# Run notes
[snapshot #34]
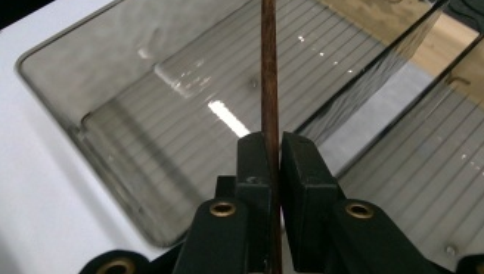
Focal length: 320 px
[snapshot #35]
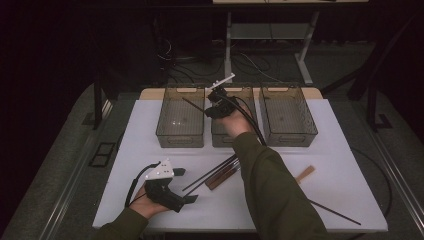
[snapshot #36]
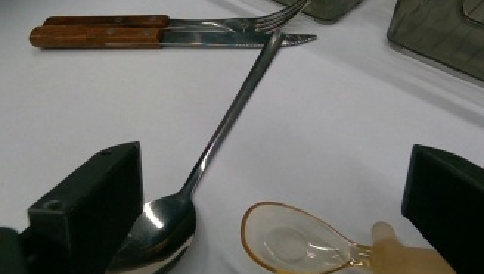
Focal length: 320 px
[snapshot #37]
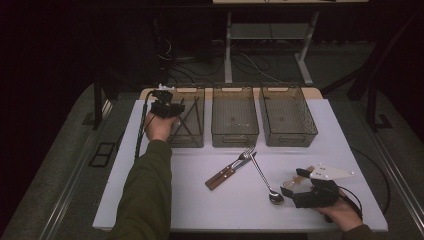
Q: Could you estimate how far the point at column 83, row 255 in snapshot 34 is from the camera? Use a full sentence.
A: The range from the camera to the point at column 83, row 255 in snapshot 34 is 0.216 metres.
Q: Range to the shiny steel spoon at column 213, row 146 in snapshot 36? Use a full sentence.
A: The camera sees the shiny steel spoon at column 213, row 146 in snapshot 36 at a depth of 0.166 metres.
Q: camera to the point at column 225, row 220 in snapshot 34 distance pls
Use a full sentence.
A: The depth at the point at column 225, row 220 in snapshot 34 is 0.065 metres.
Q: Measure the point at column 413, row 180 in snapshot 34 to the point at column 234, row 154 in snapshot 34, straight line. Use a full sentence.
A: The direct distance between the point at column 413, row 180 in snapshot 34 and the point at column 234, row 154 in snapshot 34 works out to 0.130 metres.
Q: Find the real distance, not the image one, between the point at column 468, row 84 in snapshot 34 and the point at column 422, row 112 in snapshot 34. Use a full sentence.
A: Between the point at column 468, row 84 in snapshot 34 and the point at column 422, row 112 in snapshot 34, the distance is 0.045 metres.
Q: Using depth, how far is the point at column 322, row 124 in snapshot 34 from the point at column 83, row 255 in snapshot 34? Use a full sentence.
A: distance from the point at column 322, row 124 in snapshot 34 to the point at column 83, row 255 in snapshot 34 is roughly 0.181 metres
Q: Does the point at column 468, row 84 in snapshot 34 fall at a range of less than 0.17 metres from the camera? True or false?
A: false
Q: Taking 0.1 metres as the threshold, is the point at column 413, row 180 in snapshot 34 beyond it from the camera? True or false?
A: true
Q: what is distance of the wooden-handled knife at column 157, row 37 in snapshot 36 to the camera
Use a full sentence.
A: The camera sees the wooden-handled knife at column 157, row 37 in snapshot 36 at a depth of 0.220 metres.
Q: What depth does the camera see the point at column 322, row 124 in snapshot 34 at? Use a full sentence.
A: The point at column 322, row 124 in snapshot 34 lies at roughly 0.195 metres from the camera.
